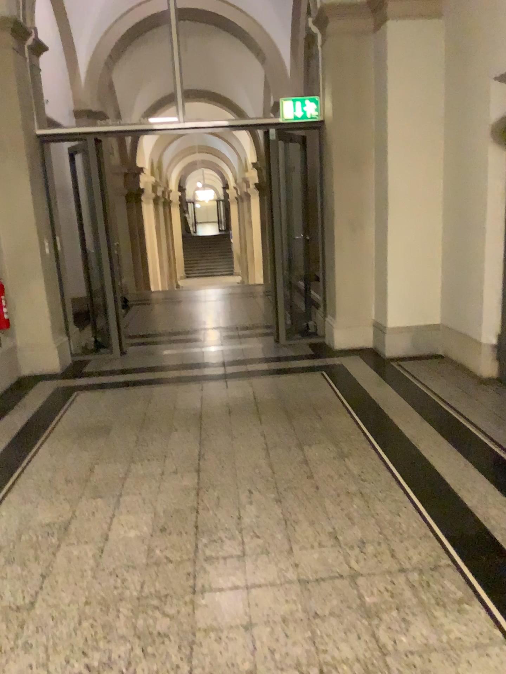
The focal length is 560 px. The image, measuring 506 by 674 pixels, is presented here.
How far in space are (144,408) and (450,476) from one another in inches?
88.1

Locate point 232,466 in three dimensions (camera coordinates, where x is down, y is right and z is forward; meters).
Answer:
(0.73, -0.12, 3.12)

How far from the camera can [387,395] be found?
4.12 m

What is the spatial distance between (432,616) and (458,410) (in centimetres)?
201

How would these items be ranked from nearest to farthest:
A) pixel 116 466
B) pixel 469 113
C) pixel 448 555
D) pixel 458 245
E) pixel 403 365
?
pixel 448 555 < pixel 116 466 < pixel 469 113 < pixel 458 245 < pixel 403 365

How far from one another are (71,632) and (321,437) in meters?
1.89

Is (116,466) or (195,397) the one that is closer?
(116,466)

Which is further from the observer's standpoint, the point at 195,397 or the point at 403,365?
the point at 403,365

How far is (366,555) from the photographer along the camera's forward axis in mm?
2260

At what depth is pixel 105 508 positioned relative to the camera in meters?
2.73

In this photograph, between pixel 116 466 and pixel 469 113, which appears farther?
pixel 469 113

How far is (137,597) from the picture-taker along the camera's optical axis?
208 cm

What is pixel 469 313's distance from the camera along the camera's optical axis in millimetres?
4430

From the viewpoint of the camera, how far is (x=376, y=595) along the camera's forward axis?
203 centimetres

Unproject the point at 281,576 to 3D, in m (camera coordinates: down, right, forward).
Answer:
(0.93, 0.11, 2.16)

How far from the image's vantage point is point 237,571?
2.20 metres

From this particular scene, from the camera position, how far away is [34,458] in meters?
3.38

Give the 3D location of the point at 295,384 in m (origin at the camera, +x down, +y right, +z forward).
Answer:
(0.40, 0.33, 4.52)

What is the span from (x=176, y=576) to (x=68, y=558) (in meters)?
0.50

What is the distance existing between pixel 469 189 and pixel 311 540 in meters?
3.05

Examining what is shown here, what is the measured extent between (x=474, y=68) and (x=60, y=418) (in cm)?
392

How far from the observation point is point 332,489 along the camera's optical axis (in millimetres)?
2797

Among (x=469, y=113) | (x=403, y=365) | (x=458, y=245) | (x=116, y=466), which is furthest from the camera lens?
(x=403, y=365)
